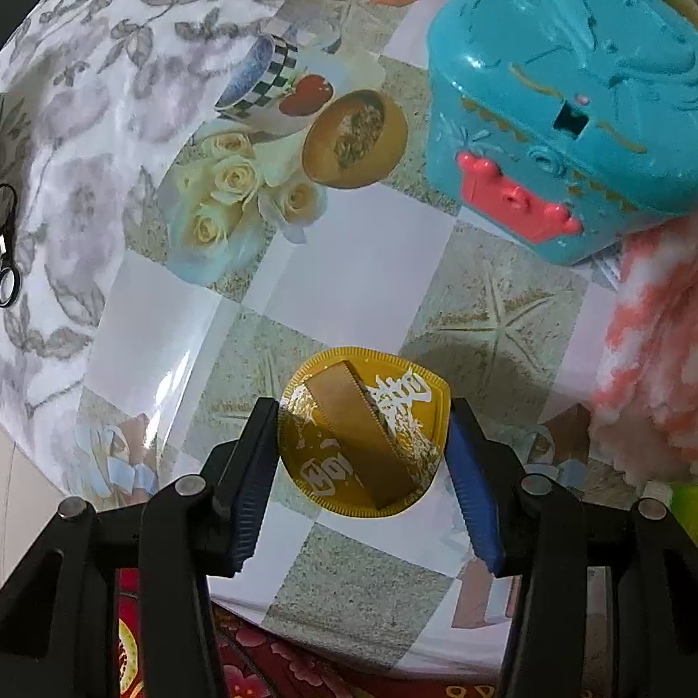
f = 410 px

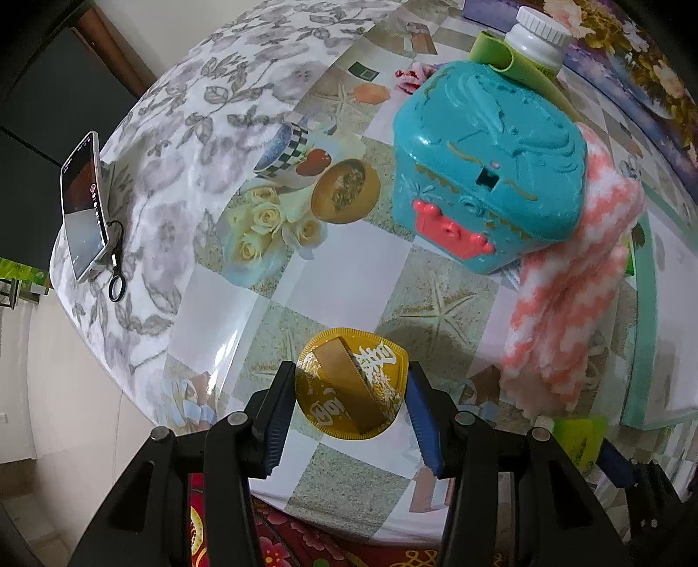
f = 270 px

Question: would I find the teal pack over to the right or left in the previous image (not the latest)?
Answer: Right.

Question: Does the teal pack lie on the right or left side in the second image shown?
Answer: Right.

